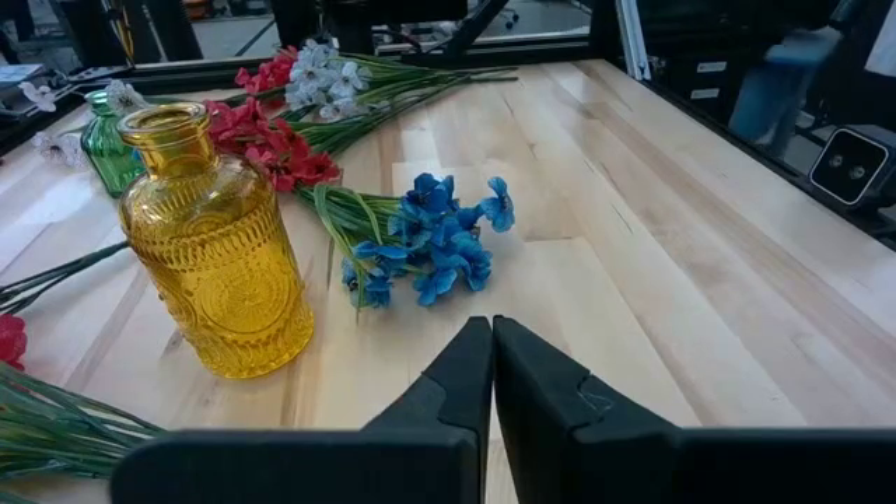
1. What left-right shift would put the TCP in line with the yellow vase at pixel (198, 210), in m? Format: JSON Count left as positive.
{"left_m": 0.115}
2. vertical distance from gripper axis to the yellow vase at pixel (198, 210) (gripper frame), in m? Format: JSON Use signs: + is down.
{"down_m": -0.010}
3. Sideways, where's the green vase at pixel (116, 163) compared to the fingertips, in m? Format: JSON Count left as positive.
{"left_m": 0.294}
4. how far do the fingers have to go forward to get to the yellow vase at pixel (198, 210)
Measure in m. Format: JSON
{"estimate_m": 0.084}
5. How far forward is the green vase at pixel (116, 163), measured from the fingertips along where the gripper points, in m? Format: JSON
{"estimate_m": 0.285}
